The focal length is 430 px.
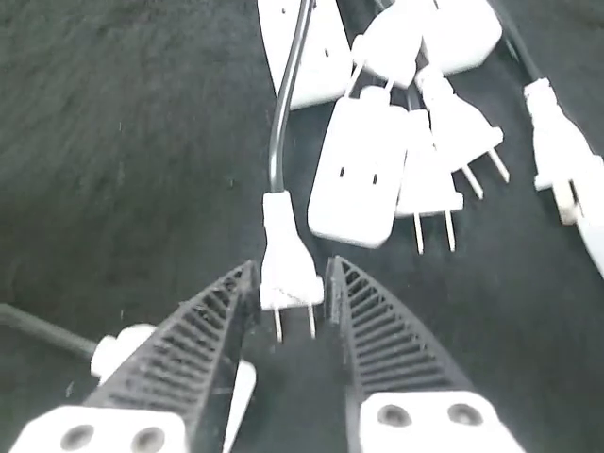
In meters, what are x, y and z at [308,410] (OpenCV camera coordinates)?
(0.004, 0.071, 0.161)

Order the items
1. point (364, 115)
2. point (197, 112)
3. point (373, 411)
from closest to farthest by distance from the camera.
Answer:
point (373, 411), point (364, 115), point (197, 112)

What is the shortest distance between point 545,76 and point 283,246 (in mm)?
131

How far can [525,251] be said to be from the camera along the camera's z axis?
167 mm

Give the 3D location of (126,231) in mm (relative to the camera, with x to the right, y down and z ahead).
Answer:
(-68, 4, 173)

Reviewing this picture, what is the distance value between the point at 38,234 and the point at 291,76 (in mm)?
119

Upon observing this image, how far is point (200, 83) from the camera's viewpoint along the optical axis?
182mm

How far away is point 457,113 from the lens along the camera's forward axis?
0.531 ft

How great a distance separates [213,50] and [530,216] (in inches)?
5.78

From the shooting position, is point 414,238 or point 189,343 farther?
point 414,238

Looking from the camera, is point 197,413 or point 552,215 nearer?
point 197,413

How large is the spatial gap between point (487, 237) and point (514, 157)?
3.5 centimetres

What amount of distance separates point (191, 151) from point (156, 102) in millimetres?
27

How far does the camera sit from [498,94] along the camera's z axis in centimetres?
17.7

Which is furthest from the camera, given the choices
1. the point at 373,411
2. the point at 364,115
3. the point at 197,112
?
the point at 197,112

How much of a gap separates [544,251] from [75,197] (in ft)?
0.615

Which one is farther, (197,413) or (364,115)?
(364,115)

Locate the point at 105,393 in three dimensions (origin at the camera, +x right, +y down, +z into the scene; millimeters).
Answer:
(-37, 33, 83)

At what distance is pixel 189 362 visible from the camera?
0.091m

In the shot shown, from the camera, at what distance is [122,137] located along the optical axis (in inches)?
7.06

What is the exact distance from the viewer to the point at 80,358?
166mm

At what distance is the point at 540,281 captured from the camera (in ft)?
0.542

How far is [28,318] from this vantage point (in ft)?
0.556
